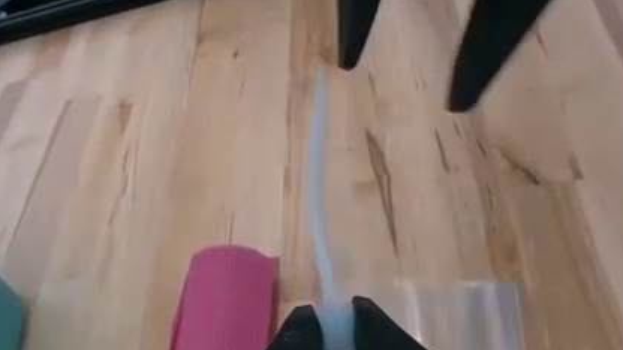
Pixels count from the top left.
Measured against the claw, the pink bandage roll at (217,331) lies left.
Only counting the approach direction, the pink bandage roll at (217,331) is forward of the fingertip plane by 11.7 cm.
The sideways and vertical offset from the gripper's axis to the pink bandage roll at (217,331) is 4.6 cm left and 6.8 cm down.
